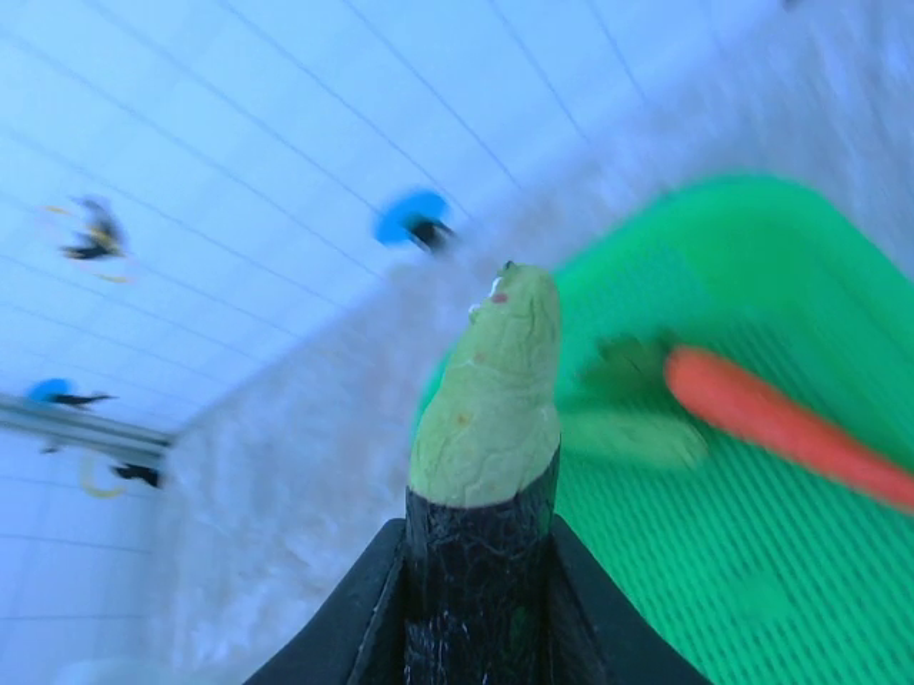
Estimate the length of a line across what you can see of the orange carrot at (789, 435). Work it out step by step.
Real size ≈ 2.8 cm
Opposite edges: (779, 454), (805, 410)
Apparent size = √((805 − 779)² + (454 − 410)²) = 51 px
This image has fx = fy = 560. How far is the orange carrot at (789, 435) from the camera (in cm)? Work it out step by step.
Distance from the camera = focal length × real size ÷ apparent size = 560 × 2.8 ÷ 51 = 30.7 cm
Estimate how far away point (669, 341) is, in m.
0.358
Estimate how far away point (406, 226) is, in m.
0.591
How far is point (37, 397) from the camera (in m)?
0.730
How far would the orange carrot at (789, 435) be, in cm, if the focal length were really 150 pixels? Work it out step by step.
Distance from the camera = focal length × real size ÷ apparent size = 150 × 2.8 ÷ 51 = 8.2 cm
